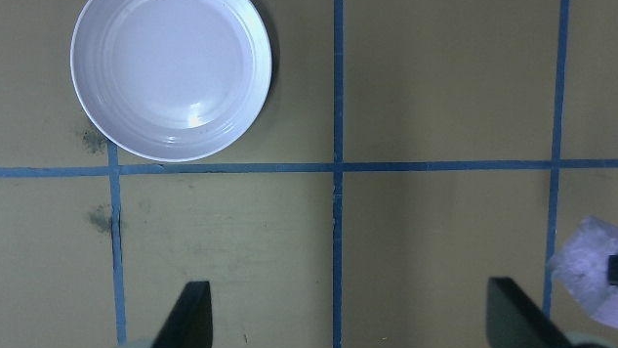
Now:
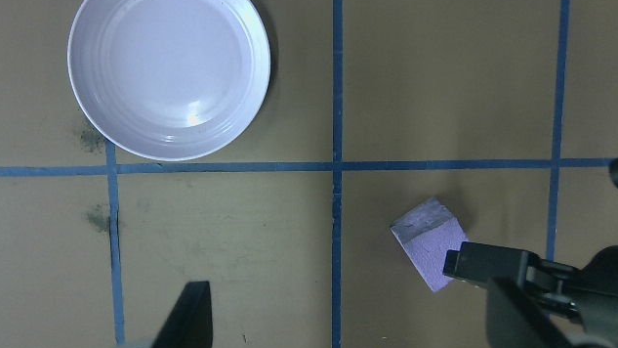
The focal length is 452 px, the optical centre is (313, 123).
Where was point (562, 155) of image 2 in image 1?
[562, 156]
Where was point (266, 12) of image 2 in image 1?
[267, 14]
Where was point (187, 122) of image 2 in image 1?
[189, 123]
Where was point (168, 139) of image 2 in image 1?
[169, 140]
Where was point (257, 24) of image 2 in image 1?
[258, 26]
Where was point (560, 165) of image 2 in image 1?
[560, 166]
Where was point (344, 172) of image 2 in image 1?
[344, 173]
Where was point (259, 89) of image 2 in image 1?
[260, 90]
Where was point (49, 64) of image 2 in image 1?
[51, 65]
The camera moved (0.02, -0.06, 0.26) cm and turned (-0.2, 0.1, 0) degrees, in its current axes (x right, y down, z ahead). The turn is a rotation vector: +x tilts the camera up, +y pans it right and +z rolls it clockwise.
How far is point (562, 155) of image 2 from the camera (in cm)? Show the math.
Match in image 1: (562, 156)
Lens distortion: small
Without the rotation = (562, 156) rotated by (0.2, -0.1, 0) degrees = (561, 154)
Parallax in x = 561 - 562 = -1 px, too small to triangulate
Estimated depth ≈ 49.4 cm
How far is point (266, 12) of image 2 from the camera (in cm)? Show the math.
Match in image 1: (267, 14)
Lens distortion: small
Without the rotation = (267, 14) rotated by (0.2, -0.1, 0) degrees = (266, 12)
Parallax in x = 266 - 266 = 0 px, too small to triangulate
Estimated depth ≈ 46.9 cm
